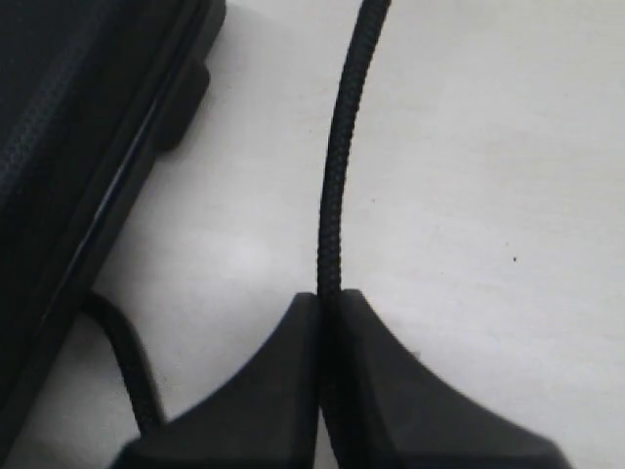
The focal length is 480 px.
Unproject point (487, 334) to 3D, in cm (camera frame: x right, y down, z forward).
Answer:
(5.5, 3.7, 15.0)

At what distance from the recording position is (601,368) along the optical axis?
0.149 m

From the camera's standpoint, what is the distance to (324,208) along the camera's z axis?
124mm

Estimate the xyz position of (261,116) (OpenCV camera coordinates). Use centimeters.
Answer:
(-1.7, -3.4, 16.6)

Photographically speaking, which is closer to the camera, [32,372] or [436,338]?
[32,372]

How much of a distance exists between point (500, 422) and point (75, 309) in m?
0.107

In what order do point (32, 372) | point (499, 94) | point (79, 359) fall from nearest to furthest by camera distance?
point (32, 372)
point (79, 359)
point (499, 94)

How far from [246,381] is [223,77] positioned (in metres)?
0.122

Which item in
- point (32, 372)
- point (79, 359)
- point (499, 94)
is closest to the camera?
point (32, 372)

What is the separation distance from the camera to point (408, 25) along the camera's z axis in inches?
6.94

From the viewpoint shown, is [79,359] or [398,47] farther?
[398,47]

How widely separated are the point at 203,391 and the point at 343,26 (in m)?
0.132

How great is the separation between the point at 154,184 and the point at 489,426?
0.129m

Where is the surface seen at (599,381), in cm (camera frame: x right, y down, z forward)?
(8.8, 5.1, 14.8)

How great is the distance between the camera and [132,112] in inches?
4.67

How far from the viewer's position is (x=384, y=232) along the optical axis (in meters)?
0.157

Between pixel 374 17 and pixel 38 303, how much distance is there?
0.334 feet

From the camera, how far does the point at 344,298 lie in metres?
0.110

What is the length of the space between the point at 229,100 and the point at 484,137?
0.089 m

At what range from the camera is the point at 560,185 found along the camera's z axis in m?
0.163

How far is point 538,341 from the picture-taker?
0.150 m

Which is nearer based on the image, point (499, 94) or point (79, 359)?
point (79, 359)

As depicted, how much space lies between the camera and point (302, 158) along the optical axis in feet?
0.533
